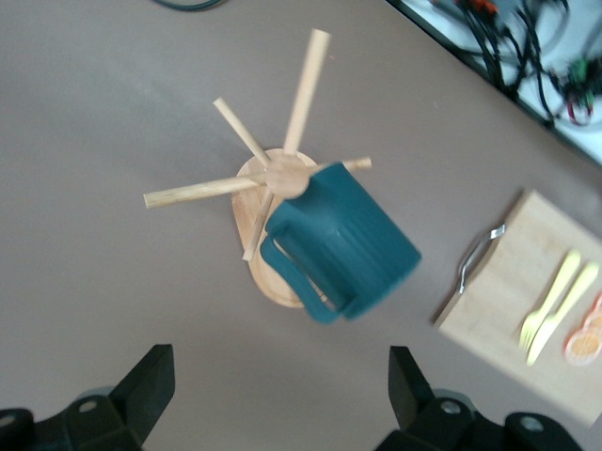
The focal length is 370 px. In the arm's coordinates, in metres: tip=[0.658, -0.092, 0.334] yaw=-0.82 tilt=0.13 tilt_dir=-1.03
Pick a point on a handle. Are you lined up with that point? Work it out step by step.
Handle: pixel (273, 254)
Where the gripper would land: (265, 248)
Error right in the picture ≈ 0.002 m
Error up in the picture ≈ 0.037 m
Picture right, in the arm's axes = (cos(yaw), sin(yaw)) = (cos(-0.82), sin(-0.82)) = (0.682, -0.731)
Picture up, in the arm's axes = (-sin(yaw), cos(yaw)) = (0.731, 0.682)
Move = error right × picture right + error up × picture up = 0.002 × (0.682, -0.731) + 0.037 × (0.731, 0.682) = (0.028, 0.024) m
Goal = tip + move = (0.658, -0.092) + (0.028, 0.024) = (0.686, -0.068) m
Distance to move = √(0.028² + 0.024²) = 0.037 m
Lined up (within 0.02 m)? 0.037 ≥ 0.02, so no
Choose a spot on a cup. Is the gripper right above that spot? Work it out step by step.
Cup: pixel (331, 243)
Where the gripper would land: (265, 248)
Error right in the picture ≈ 0.042 m
Error up in the picture ≈ 0.042 m
Picture right, in the arm's axes = (cos(yaw), sin(yaw)) = (cos(-0.82), sin(-0.82)) = (0.682, -0.731)
Picture up, in the arm's axes = (-sin(yaw), cos(yaw)) = (0.731, 0.682)
Move = error right × picture right + error up × picture up = 0.042 × (0.682, -0.731) + 0.042 × (0.731, 0.682) = (0.059, -0.002) m
Goal = tip + move = (0.658, -0.092) + (0.059, -0.002) = (0.717, -0.094) m
Distance to move = √(0.059² + (-0.002)²) = 0.059 m
Lined up (within 0.02 m)? 0.059 ≥ 0.02, so no
